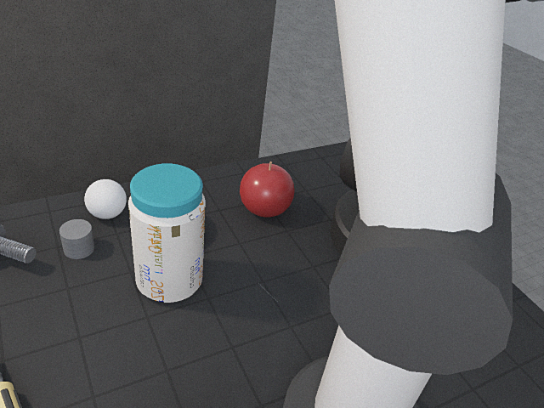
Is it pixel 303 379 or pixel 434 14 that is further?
pixel 303 379

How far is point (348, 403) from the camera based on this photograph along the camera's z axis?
301 millimetres

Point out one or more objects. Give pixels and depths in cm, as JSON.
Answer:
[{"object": "jar", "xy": [167, 231], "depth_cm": 39.4}]

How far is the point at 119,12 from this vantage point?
0.768 metres

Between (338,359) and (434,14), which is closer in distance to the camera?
(434,14)

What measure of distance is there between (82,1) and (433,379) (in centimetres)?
69.8

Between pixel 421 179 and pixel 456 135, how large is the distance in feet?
0.072

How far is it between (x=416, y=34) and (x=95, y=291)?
0.389 metres

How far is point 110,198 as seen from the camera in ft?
1.671

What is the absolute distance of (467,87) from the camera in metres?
0.175

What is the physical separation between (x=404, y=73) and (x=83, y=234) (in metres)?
0.388

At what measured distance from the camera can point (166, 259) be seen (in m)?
0.414

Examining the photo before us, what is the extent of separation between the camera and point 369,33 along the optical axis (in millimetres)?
172

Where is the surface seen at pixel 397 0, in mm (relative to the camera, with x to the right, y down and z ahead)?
(41, -67, 160)

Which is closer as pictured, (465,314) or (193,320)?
(465,314)

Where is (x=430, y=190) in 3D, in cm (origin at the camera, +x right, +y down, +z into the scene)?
(6.4, -0.5, 19.6)

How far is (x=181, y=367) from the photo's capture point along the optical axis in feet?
1.334

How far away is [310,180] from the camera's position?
633 millimetres
